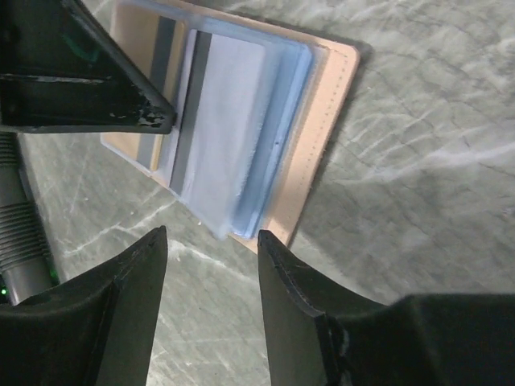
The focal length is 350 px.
### Would the gripper still be short of the wallet after advancing 4.5 in in the direction it points? (Y/N)
N

### Sideways, where's the wallet compared to the fingertips in inches? Count right as positive.
0.7

